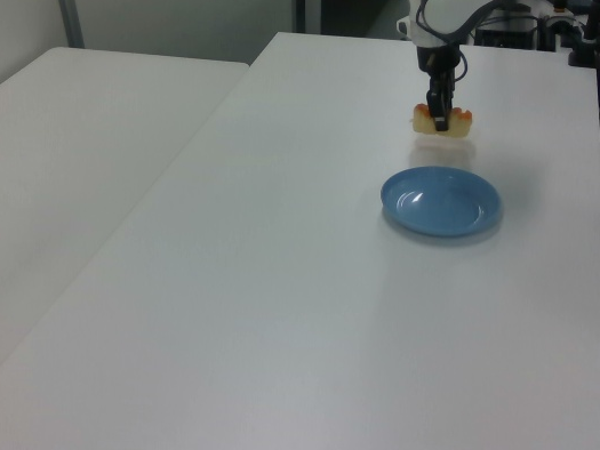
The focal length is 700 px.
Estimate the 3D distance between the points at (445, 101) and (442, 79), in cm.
4.7
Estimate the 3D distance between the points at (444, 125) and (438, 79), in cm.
9.8
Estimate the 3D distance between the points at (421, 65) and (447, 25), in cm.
19.8
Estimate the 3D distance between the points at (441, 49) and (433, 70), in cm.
4.0
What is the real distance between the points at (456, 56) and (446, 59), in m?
0.024
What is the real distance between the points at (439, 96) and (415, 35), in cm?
11.7
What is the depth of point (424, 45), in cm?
124.7
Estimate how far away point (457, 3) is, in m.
1.068
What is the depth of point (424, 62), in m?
1.277
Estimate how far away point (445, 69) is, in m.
1.269
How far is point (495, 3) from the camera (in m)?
1.043
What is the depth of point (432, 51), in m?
1.271
